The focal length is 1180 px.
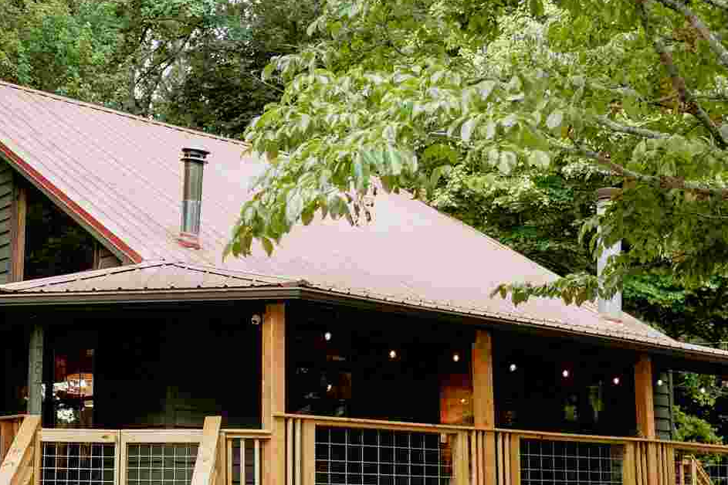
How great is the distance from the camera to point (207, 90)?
1332 inches

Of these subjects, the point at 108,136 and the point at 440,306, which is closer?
the point at 440,306

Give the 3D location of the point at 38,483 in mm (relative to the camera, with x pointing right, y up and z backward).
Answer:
(-2903, -2161, -10222)

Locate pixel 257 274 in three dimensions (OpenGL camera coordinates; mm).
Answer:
(-1078, -323, -11914)

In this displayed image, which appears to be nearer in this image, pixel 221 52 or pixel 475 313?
pixel 475 313

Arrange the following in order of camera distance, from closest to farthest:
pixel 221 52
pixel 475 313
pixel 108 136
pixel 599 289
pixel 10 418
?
pixel 599 289 < pixel 10 418 < pixel 475 313 < pixel 108 136 < pixel 221 52

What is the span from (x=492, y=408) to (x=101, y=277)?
16.0ft

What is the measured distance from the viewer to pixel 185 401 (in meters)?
12.9

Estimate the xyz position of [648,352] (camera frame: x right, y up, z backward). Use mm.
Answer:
(3640, -1441, -15838)

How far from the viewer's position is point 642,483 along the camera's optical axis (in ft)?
47.6

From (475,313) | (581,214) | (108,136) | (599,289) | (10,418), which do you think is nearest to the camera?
(599,289)

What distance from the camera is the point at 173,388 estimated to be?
42.4ft

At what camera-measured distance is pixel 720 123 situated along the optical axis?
812cm

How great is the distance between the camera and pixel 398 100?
6.87m

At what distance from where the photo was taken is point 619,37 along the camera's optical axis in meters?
9.05

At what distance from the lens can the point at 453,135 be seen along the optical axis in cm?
688

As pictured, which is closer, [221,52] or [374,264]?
[374,264]

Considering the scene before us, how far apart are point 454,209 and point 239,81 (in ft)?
31.5

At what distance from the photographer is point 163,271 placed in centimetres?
1179

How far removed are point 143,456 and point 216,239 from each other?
2843mm

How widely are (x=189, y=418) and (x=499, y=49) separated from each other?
31.6 ft

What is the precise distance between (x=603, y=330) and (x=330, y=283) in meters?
4.79

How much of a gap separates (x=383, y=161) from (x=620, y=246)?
12.9 metres
